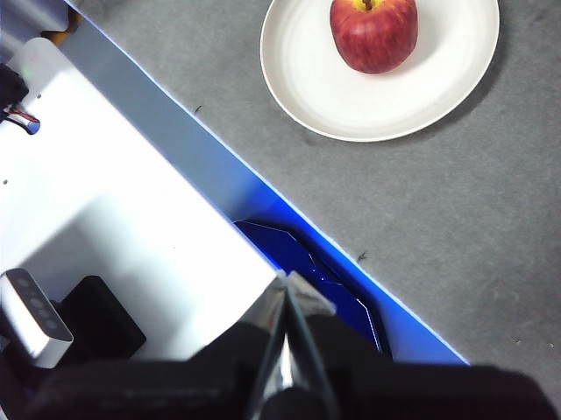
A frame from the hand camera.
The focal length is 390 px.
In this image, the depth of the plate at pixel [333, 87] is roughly 37 cm.
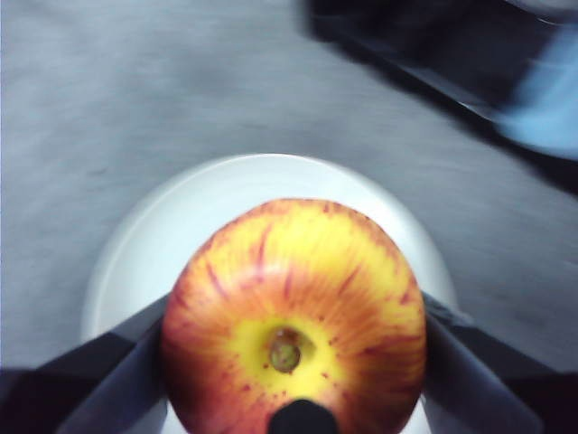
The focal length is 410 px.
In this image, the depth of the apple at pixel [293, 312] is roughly 10 cm.
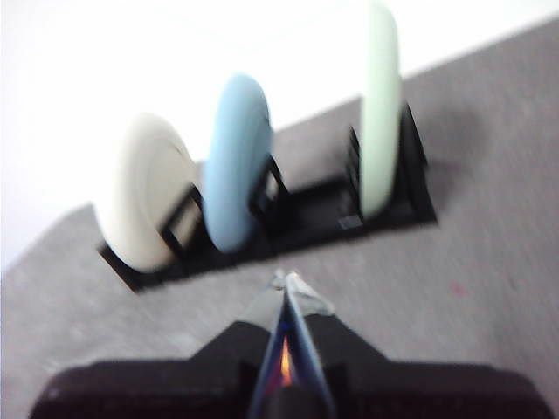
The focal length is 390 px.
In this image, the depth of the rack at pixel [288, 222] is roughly 50 cm.
